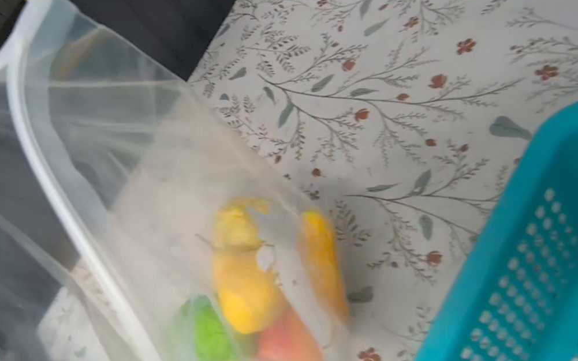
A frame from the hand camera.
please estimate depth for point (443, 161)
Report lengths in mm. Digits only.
384

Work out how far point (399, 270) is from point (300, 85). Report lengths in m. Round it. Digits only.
0.26

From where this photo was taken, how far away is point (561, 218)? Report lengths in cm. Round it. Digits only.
27

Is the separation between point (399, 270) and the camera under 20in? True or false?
true

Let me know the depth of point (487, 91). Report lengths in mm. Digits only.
396

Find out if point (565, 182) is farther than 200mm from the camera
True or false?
true

